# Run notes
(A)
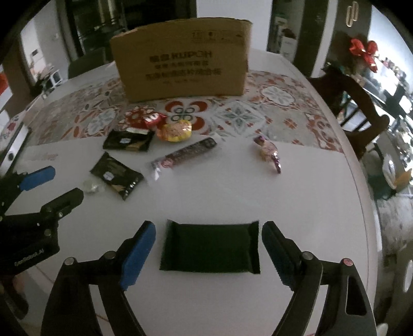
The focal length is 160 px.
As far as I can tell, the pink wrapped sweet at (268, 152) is eighteen centimetres from the camera.
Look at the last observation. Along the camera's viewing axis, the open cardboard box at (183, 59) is twenty centimetres out.
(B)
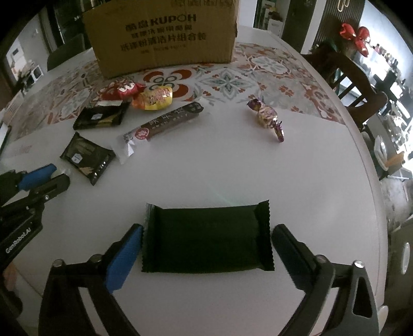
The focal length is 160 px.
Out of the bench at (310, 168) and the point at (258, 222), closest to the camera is the point at (258, 222).
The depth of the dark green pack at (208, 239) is ten centimetres.
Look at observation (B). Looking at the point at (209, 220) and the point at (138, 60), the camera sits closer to the point at (209, 220).
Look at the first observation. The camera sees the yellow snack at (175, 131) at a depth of twenty centimetres.
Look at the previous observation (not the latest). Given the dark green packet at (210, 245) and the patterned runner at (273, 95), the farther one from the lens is the patterned runner.
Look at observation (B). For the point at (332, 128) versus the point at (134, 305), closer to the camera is the point at (134, 305).
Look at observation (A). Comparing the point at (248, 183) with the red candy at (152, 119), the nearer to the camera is the point at (248, 183).
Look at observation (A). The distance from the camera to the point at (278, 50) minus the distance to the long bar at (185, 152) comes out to two hundred twelve centimetres.
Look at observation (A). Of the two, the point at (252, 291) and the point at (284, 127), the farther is the point at (284, 127).
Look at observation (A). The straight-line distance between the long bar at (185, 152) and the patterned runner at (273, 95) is twenty-four centimetres.
